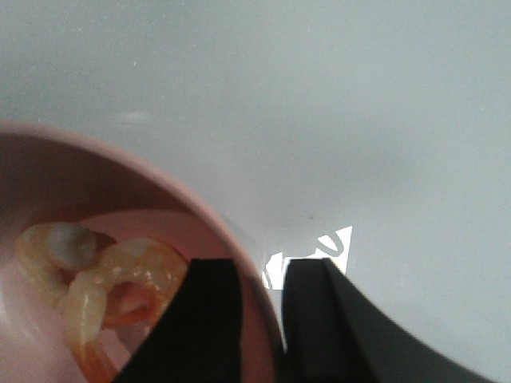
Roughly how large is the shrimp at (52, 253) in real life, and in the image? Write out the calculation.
True size ≈ 2.9 cm
Opposite edges: (32, 285), (73, 223)
Apparent size = √((73 − 32)² + (285 − 223)²) = 74 px
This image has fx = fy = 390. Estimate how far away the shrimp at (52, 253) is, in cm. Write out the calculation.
Distance from the camera = focal length × true size / apparent size = 390 × 2.9 / 74 = 15.3 cm
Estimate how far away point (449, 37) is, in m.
0.15
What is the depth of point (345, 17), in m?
0.14
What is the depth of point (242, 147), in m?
0.15
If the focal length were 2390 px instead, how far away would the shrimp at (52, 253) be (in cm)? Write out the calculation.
Distance from the camera = focal length × true size / apparent size = 2390 × 2.9 / 74 = 93.7 cm
